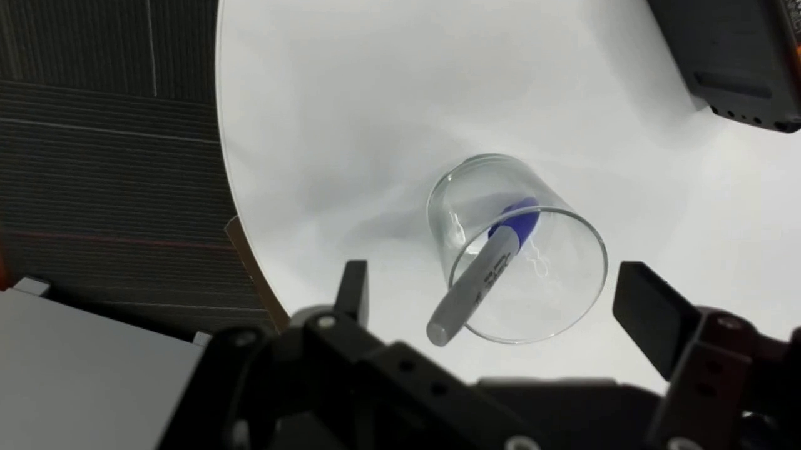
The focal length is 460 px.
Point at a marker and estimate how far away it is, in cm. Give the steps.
Pixel: (510, 232)
Endpoints: (469, 265), (494, 283)
Size in pixels = sqrt((494 - 469)**2 + (283 - 265)**2) = 31 px
Physical size ~ 1.6 cm
Depth = focal length * physical size / size in pixels = 460 * 1.6 / 31 = 23.7 cm
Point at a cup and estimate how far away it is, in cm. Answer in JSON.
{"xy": [482, 179], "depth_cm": 28.9}
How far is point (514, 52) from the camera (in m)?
0.264
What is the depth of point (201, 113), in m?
0.911
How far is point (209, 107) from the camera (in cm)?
90.7
